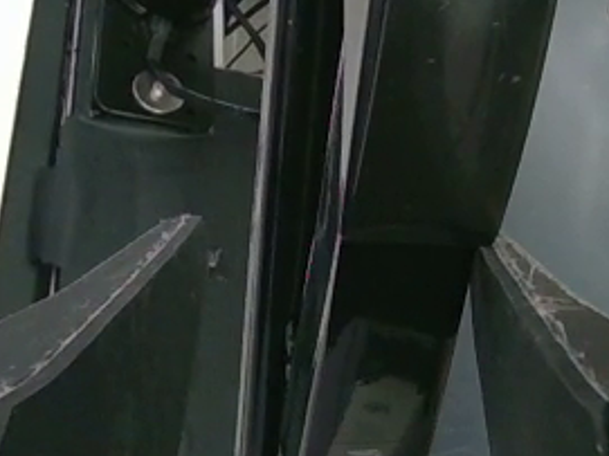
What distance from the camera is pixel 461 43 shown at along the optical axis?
0.120 metres

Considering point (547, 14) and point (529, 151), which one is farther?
point (529, 151)

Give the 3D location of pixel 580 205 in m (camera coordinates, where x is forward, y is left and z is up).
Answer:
(0.630, -0.201, 0.016)

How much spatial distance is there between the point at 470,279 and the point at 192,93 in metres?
0.379

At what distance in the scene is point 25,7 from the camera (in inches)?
19.89

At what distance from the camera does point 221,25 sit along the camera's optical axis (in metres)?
0.567

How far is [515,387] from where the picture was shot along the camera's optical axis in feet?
0.351

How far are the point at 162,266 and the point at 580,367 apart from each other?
63 mm

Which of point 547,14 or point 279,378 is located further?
point 279,378

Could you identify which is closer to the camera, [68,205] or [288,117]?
[288,117]

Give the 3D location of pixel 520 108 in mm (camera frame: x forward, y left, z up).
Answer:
(127, -32, 17)

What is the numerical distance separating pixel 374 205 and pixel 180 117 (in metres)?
0.387

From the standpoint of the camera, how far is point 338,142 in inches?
5.35

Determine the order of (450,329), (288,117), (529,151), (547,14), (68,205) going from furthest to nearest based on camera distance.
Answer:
(529,151) > (68,205) > (288,117) > (450,329) > (547,14)

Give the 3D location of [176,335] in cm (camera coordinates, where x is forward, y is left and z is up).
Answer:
(13.8, 1.9, -1.6)

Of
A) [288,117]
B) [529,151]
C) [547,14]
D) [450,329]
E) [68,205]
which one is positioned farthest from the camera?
[529,151]

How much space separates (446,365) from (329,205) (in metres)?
0.036

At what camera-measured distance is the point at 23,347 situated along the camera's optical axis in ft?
0.308

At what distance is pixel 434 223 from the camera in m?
0.136

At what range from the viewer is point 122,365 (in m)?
0.109

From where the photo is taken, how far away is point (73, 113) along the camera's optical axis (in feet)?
1.601

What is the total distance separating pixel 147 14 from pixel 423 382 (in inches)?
16.43
